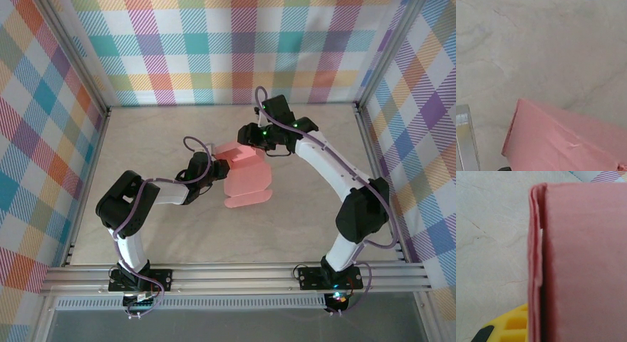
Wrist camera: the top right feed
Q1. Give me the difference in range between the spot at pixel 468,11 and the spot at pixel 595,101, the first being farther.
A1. approximately 13.3 cm

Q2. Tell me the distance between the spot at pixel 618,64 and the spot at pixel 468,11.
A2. approximately 23.5 cm

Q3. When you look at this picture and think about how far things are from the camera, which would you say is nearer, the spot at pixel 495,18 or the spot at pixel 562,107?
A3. the spot at pixel 562,107

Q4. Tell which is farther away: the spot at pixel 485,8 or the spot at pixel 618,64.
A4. the spot at pixel 485,8

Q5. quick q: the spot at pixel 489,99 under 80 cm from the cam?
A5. yes

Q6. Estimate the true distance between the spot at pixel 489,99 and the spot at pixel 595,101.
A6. approximately 14.5 cm

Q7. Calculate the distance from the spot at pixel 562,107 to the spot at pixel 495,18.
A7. approximately 15.5 cm

